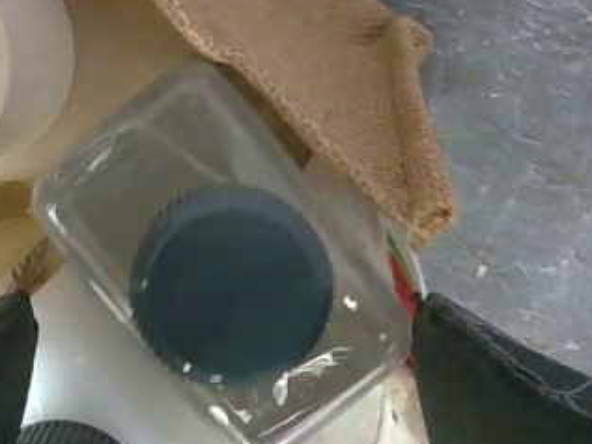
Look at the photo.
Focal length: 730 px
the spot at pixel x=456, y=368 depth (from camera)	4.9 in
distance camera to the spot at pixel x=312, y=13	9.2 in
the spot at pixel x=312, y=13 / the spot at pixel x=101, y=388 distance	5.4 in
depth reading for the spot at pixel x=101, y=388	6.0 in
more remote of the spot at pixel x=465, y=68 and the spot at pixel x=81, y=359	the spot at pixel x=465, y=68
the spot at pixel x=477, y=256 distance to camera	12.2 in
